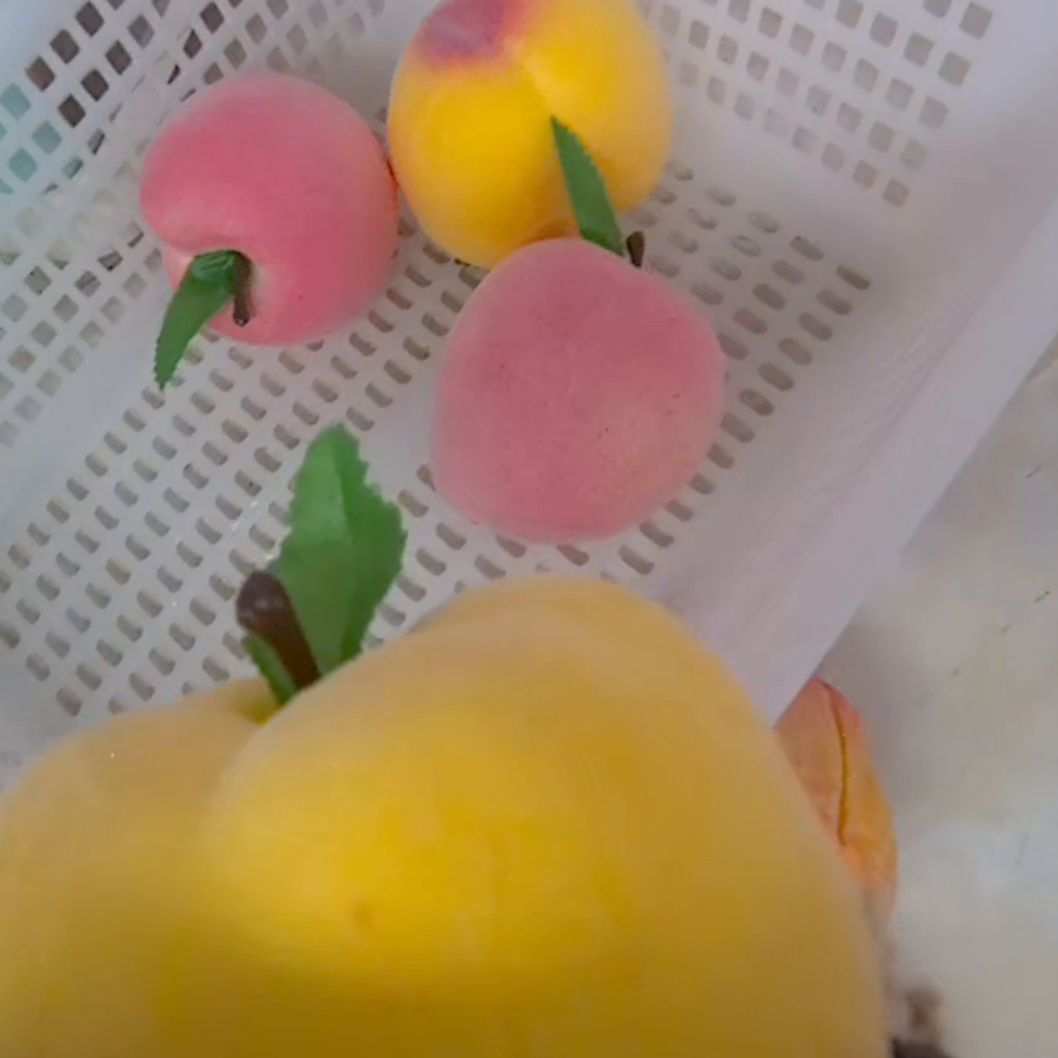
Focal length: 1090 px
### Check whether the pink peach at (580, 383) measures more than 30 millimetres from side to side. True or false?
True.

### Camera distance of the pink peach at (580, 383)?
Around 267 millimetres.

